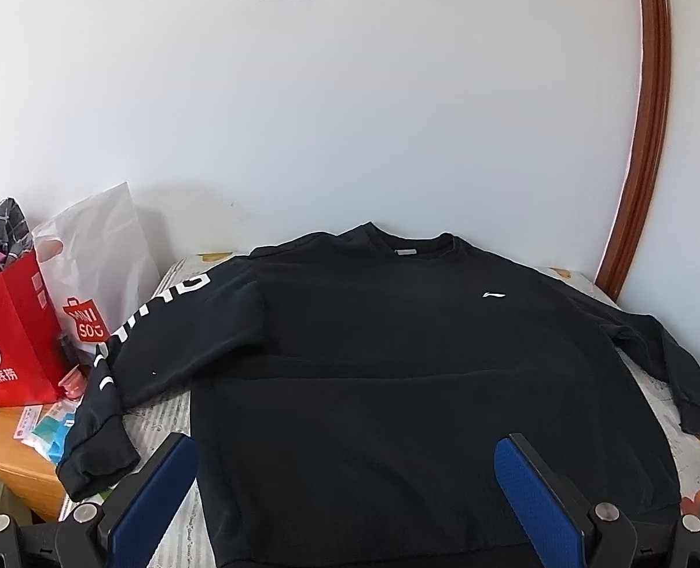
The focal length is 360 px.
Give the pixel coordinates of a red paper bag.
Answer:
(3, 343)

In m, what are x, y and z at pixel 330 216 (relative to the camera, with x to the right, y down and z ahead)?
(-0.035, -0.124, 0.641)

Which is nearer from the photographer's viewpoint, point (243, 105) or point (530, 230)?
point (243, 105)

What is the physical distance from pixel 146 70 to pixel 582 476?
2.719ft

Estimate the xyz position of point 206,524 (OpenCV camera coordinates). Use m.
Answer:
(-0.111, 0.180, 0.210)

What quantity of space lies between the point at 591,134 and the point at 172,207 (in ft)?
2.846

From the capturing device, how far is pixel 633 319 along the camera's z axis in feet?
1.733

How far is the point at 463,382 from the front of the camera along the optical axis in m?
0.359

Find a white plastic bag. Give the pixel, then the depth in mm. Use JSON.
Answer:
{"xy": [89, 274], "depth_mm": 474}

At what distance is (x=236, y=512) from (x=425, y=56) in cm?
68.1

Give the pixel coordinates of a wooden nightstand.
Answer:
[14,462]

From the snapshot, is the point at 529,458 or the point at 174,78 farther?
the point at 174,78

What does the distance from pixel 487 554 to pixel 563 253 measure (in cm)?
72.8

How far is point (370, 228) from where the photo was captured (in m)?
0.632

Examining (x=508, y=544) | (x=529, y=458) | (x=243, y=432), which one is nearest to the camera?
(x=529, y=458)

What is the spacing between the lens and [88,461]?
9.05 inches

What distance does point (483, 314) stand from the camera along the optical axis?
19.47 inches

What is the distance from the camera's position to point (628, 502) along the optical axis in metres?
0.222

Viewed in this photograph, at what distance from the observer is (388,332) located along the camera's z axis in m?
0.433

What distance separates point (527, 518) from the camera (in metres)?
0.071
